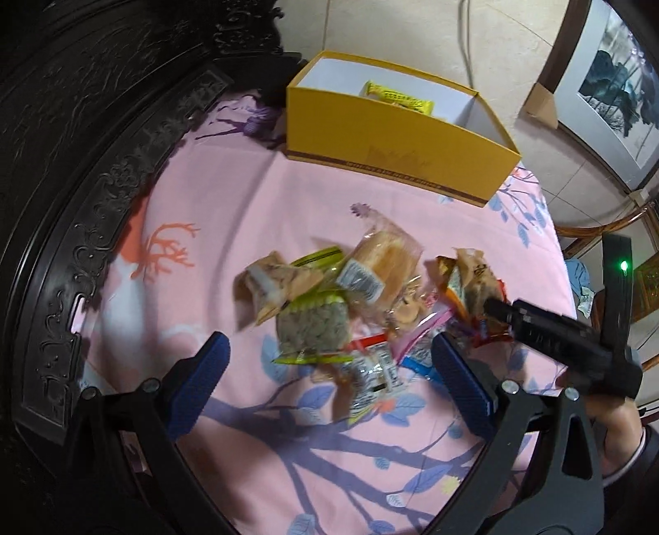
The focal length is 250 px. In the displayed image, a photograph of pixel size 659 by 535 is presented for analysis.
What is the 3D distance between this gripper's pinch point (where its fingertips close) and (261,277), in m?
0.09

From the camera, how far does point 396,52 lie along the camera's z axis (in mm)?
366

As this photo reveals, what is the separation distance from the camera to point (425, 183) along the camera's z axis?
0.34m

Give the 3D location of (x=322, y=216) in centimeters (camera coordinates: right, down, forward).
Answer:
(-0.8, -5.6, 30.9)

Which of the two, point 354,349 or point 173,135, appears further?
point 173,135

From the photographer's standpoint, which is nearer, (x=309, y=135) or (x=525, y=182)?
(x=309, y=135)

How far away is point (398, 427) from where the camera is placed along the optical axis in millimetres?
200

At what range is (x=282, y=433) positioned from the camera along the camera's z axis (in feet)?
0.62

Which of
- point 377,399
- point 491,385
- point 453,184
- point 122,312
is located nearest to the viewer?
point 491,385

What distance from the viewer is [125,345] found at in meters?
0.20

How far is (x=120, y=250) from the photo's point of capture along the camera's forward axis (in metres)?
0.25

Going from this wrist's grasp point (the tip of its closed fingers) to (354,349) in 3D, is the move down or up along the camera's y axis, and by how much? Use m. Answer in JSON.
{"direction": "down", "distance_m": 0.041}

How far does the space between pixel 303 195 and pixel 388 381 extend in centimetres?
24.2

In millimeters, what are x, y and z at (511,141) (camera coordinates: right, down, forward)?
(268, -177, 268)

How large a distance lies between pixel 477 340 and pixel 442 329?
0.168 feet

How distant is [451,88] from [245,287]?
50.5cm

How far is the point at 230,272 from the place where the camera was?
0.26 metres

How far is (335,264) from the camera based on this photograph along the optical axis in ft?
0.70

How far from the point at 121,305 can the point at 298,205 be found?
25.4 cm

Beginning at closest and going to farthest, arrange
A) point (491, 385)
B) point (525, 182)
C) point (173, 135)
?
1. point (491, 385)
2. point (173, 135)
3. point (525, 182)

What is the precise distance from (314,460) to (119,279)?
0.964 feet

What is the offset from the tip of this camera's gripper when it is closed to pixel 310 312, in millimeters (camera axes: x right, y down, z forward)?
(-15, 10, 85)

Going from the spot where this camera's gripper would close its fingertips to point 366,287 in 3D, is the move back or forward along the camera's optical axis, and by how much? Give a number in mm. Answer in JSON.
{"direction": "forward", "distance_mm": 60}

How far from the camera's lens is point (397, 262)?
8.25 inches

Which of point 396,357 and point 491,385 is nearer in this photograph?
point 491,385

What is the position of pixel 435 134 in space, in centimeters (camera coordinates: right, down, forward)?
(13.2, -15.8, 26.6)
